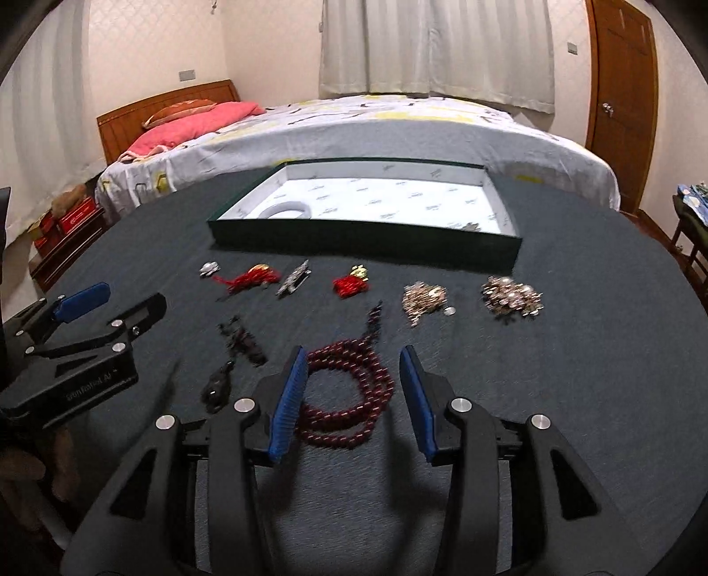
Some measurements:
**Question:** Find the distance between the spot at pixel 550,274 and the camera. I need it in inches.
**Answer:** 8.4 inches

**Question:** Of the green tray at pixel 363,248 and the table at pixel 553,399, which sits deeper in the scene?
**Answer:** the green tray

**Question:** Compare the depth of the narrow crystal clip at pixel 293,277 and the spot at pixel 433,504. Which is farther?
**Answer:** the narrow crystal clip at pixel 293,277

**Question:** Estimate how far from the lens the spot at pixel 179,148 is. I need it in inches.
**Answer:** 32.5 inches

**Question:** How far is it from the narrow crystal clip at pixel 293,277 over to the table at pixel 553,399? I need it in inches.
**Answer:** 8.5 inches

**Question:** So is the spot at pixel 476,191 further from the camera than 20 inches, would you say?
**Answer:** no

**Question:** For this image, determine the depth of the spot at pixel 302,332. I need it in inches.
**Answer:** 7.5 inches

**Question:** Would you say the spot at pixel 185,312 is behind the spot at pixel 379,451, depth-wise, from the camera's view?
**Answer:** yes

